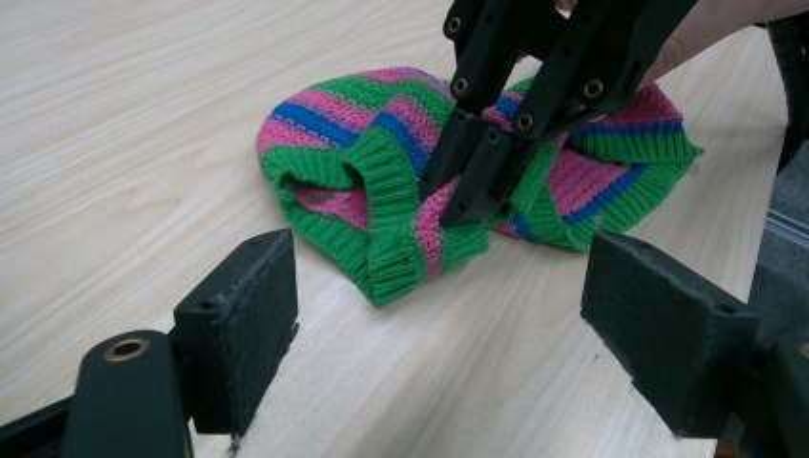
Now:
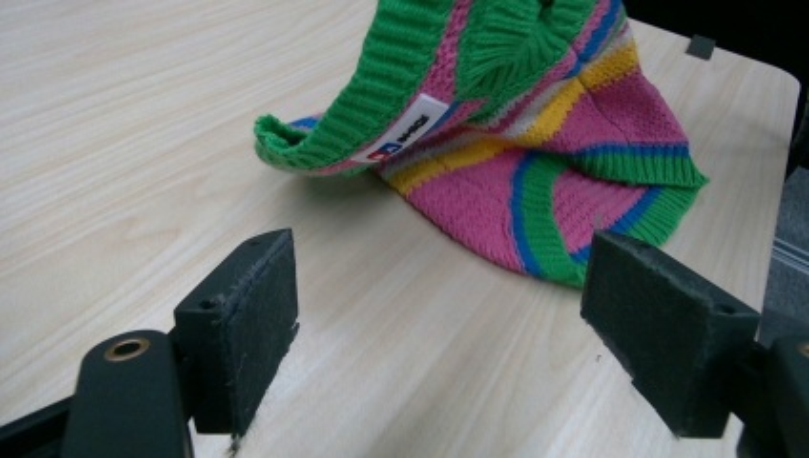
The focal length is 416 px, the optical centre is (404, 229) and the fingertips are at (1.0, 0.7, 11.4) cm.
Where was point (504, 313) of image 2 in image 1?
[497, 275]
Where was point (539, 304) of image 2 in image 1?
[532, 265]
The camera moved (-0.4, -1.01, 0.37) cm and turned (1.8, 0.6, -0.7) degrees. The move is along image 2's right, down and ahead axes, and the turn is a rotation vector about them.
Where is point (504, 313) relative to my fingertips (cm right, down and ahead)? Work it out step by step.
Same point in image 1: (497, 275)
Lens distortion: small
With the camera's turn undone = (497, 275) rotated by (-1.8, -0.6, 0.7) degrees = (492, 289)
Shift in y = 289 - 313 = -24 px
Pixels from centre = 289 - 229 = 60 px
Depth = (focal length * move down - pixels from centre * move ahead) / shift = (416 * (-1.01) - 60 * 0.37) / (-24) = (-420.16 - 22.2) / (-24) = -442.36 / (-24) = 18.4 cm
Right of the camera = (x - centre x) * depth / focal length = (504 - 404) * 18.4 / 416 = 4.4 cm
Down from the camera = (y - centre y) * depth / focal length = (313 - 229) * 18.4 / 416 = 3.7 cm
Offset = (right, down, depth) - fingertips = (4.4, 3.7, 18.4) - (1.0, 0.7, 11.4) = (3.4, 3.0, 7.0) cm
Between the fingers? no
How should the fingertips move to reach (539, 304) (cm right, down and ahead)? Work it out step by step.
Same point in image 1: (532, 265)
Lens distortion: small
With the camera's turn undone = (532, 265) rotated by (-1.8, -0.6, 0.7) degrees = (527, 280)
Shift in y = 280 - 304 = -24 px
Pixels from centre = 280 - 229 = 51 px
Depth = (focal length * move down - pixels from centre * move ahead) / shift = (416 * (-1.01) - 51 * 0.37) / (-24) = (-420.16 - 18.87) / (-24) = -439.03 / (-24) = 18.3 cm
Right of the camera = (x - centre x) * depth / focal length = (539 - 404) * 18.3 / 416 = 5.9 cm
Down from the camera = (y - centre y) * depth / focal length = (304 - 229) * 18.3 / 416 = 3.3 cm
Offset = (right, down, depth) - fingertips = (5.9, 3.3, 18.3) - (1.0, 0.7, 11.4) = (4.9, 2.6, 6.9) cm
Between the fingers? no
